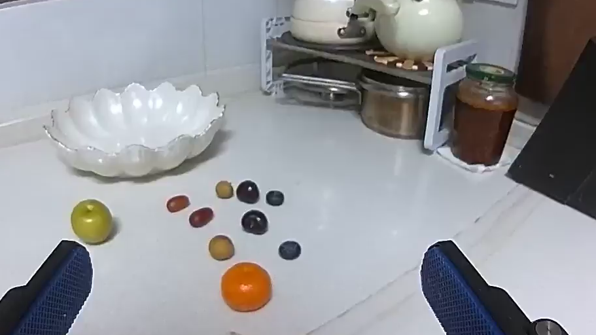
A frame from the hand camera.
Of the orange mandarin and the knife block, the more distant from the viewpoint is the knife block.
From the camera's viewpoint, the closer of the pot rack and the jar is the jar.
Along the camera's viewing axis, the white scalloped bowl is 68 cm out.
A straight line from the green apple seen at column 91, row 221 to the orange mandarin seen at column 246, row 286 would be 19 cm long.
